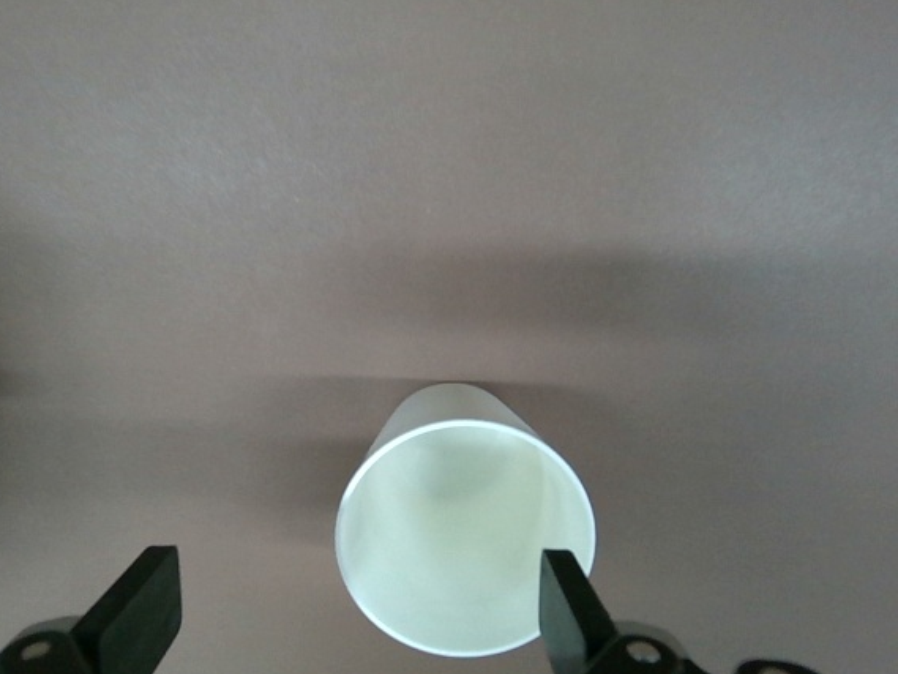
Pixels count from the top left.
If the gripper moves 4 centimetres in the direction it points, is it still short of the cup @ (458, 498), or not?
Yes
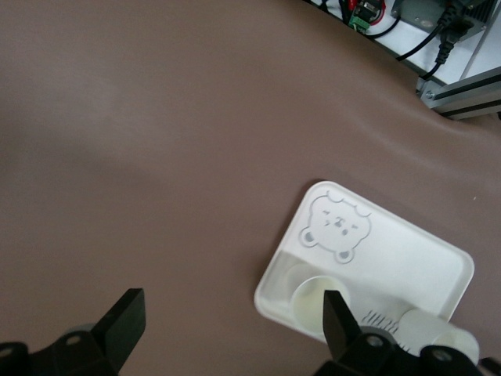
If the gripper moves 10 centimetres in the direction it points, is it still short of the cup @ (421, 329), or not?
Yes
